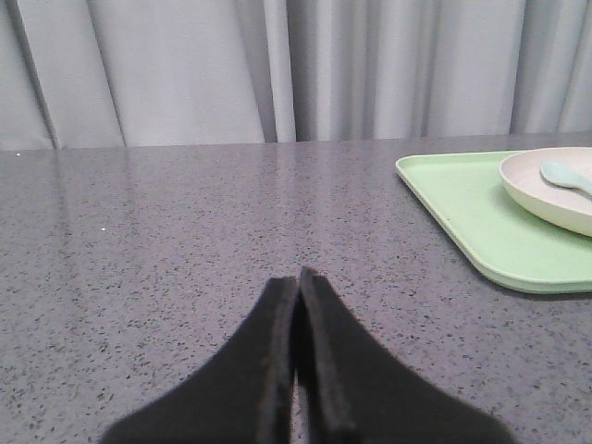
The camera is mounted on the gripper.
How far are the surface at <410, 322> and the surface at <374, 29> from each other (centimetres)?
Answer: roughly 46.7 centimeters
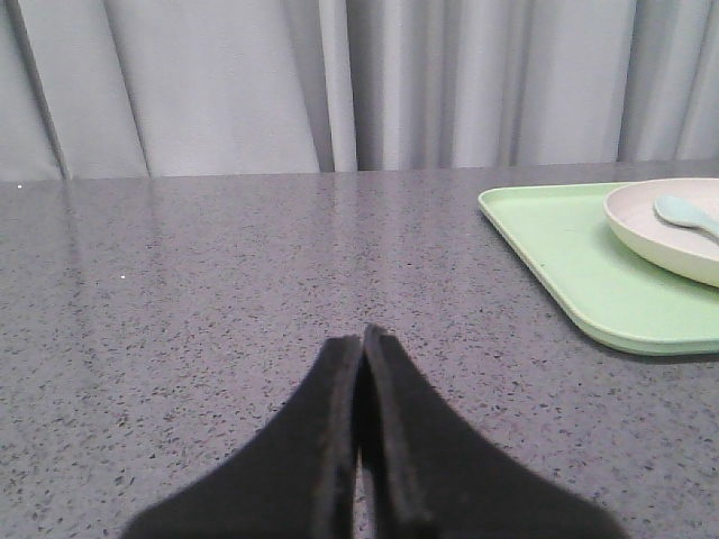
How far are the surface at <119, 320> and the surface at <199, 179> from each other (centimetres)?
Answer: roughly 32.3 centimeters
